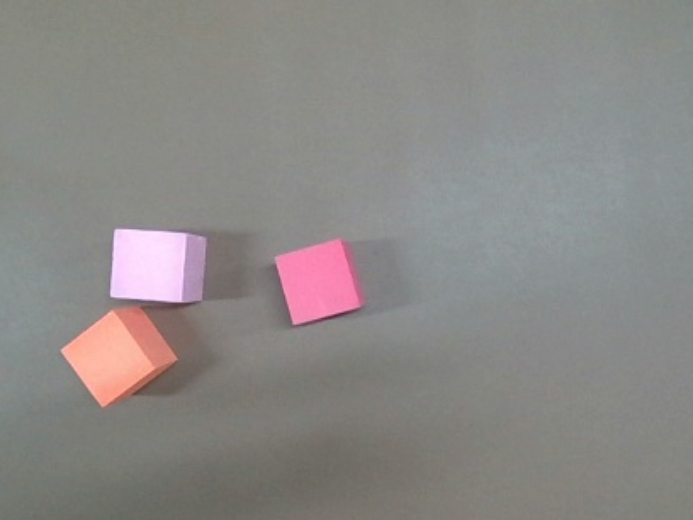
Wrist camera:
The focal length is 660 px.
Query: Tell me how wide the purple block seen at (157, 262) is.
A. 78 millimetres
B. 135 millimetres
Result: A
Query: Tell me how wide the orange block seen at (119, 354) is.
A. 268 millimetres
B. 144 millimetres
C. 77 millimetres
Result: C
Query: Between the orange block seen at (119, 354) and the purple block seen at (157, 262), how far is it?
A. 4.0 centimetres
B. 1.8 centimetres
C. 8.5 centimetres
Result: C
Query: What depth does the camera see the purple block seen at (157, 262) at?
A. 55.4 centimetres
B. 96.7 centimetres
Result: A
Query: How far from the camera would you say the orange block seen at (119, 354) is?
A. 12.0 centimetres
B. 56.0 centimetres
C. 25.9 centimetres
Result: B
